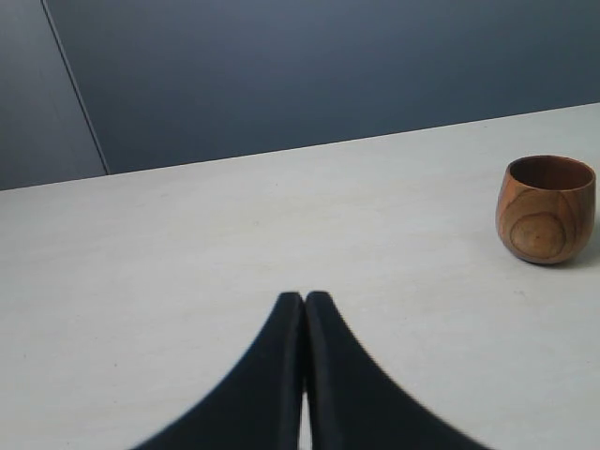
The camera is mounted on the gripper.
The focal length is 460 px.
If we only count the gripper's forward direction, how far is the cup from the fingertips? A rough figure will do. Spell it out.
nine inches
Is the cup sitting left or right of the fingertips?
right
